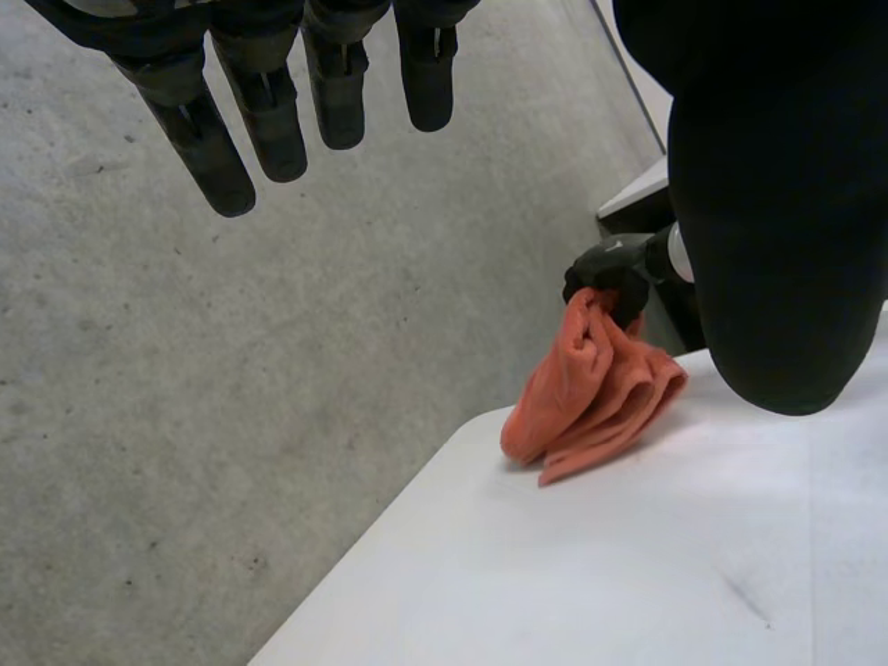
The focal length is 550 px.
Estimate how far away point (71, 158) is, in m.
0.618
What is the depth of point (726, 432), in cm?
50.9
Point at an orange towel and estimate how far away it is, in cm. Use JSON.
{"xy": [602, 382], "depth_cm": 59.0}
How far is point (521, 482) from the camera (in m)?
0.634
